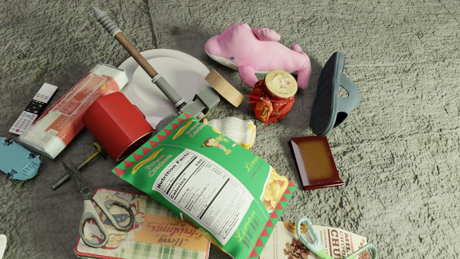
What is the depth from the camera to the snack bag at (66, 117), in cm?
64.0
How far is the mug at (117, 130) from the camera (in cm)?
61.6
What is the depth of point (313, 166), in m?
0.686
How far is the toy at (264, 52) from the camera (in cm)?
76.7
